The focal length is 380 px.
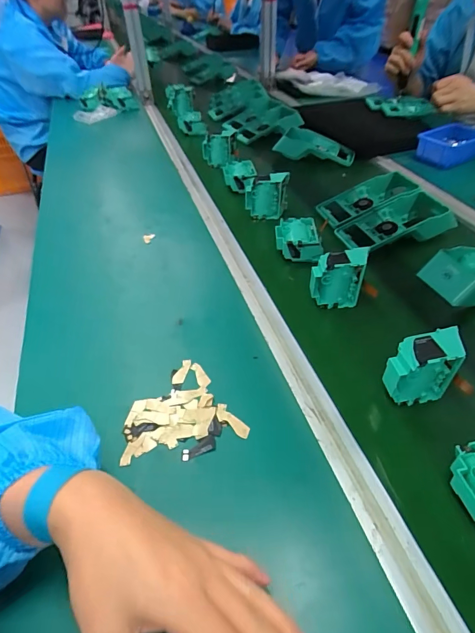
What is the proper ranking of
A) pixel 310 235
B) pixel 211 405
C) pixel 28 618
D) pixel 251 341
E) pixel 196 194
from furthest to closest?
pixel 196 194
pixel 310 235
pixel 251 341
pixel 211 405
pixel 28 618

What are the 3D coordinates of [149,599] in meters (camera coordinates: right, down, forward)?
(-0.049, 0.157, 0.211)

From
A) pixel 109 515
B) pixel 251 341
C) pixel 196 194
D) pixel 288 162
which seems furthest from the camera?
pixel 288 162

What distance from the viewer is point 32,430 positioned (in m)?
0.306

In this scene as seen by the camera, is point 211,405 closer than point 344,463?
No

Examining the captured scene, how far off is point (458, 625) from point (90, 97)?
4.913ft

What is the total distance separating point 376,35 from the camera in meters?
1.752

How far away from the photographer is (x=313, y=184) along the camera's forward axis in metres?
0.928

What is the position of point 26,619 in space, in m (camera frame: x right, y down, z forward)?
(-0.163, 0.234, 0.293)

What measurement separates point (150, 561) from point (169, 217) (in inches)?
24.48

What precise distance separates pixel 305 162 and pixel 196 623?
3.026 ft

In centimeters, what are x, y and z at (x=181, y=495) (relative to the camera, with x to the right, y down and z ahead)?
(-5.3, 16.8, 35.7)

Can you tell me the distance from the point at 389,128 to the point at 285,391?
2.982 feet

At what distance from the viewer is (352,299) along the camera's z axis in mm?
524

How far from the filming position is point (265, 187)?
0.687 meters

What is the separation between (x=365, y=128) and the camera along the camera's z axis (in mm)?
1038

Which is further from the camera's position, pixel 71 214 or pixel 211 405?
pixel 71 214

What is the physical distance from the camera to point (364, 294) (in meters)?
0.530

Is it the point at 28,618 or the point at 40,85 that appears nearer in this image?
the point at 28,618

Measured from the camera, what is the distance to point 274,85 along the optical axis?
4.805 ft

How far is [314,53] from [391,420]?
1725 millimetres

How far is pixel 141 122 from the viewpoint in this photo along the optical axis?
3.495 ft

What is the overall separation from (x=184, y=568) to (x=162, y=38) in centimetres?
285.1
